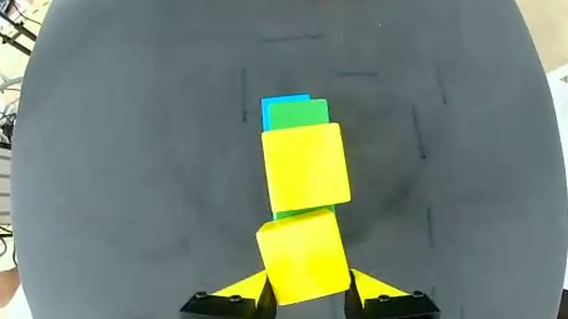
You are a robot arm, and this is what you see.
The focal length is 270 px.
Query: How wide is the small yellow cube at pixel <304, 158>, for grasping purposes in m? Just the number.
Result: 0.029
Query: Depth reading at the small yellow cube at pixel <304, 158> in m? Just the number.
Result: 0.097
